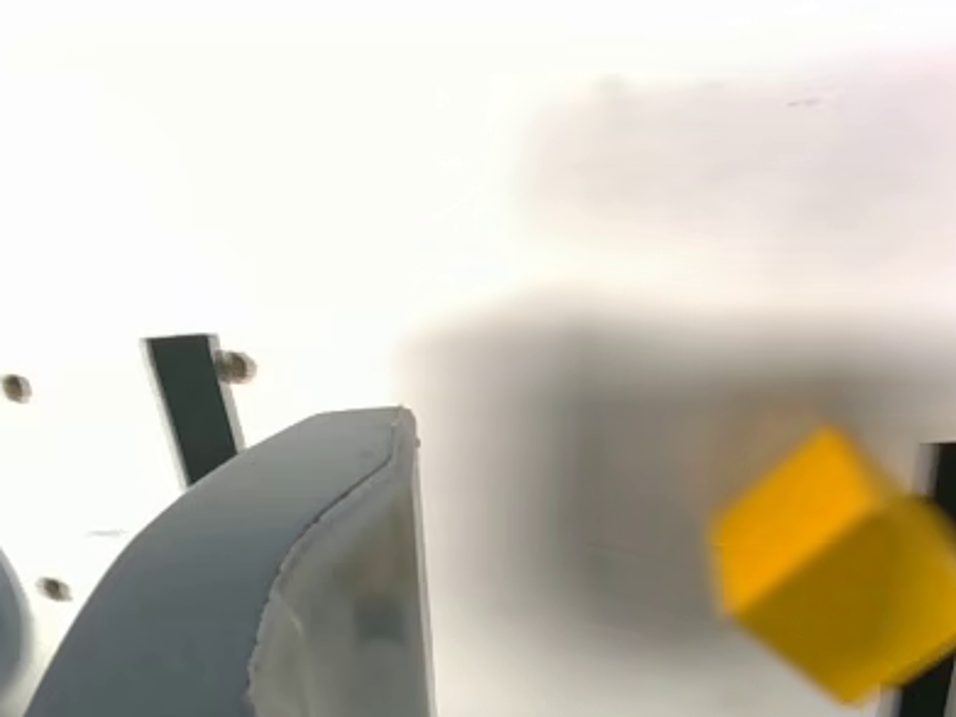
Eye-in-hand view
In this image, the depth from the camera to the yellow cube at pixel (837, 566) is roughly 201 mm.
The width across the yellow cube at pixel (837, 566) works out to 56 mm.
